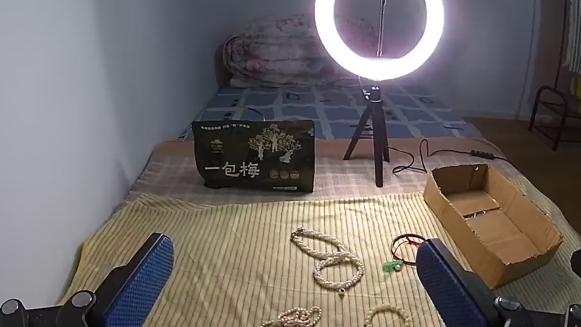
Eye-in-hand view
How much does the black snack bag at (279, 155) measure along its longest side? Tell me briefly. Probably 23.7cm.
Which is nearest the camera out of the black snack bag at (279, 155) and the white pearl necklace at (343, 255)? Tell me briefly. Should be the white pearl necklace.
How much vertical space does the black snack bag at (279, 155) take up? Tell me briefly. Its top is 12.6cm up.
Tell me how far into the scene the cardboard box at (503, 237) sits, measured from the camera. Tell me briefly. About 41.7cm.
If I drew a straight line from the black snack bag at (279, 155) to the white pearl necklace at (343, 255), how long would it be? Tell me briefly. Roughly 22.8cm.
